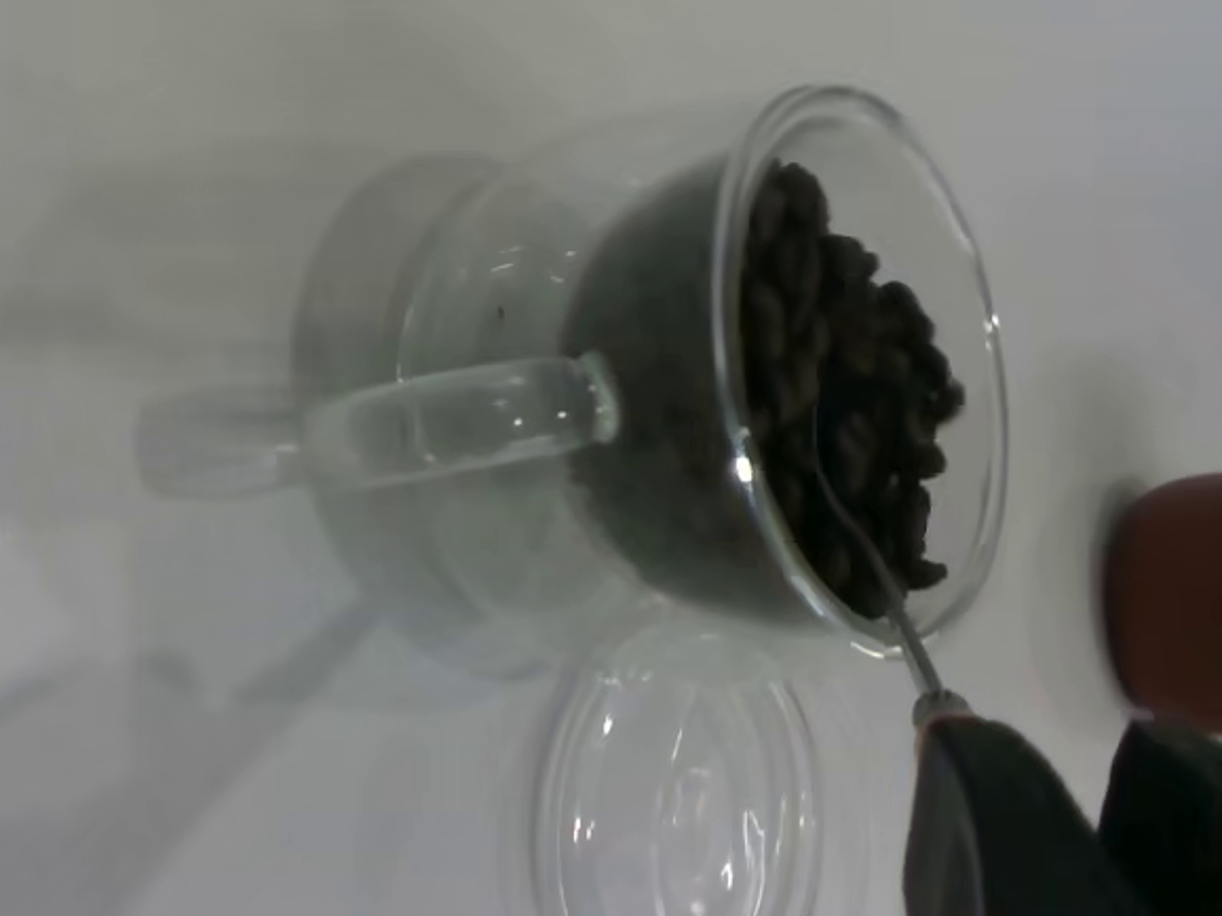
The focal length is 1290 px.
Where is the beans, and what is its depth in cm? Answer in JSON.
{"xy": [851, 402], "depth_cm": 21.3}
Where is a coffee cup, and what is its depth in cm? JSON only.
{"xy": [566, 402], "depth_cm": 17.9}
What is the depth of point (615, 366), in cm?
18.9
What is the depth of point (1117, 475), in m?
0.490
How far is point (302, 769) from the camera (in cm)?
21.6
